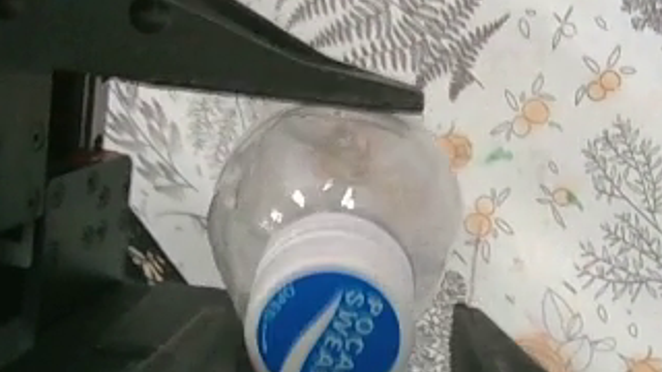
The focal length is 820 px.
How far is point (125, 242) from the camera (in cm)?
23.9
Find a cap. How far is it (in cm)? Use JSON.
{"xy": [329, 327], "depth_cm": 13.9}
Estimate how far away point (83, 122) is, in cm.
21.6
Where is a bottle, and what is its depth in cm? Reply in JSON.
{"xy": [334, 218], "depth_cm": 15.4}
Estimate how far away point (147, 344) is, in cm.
19.5
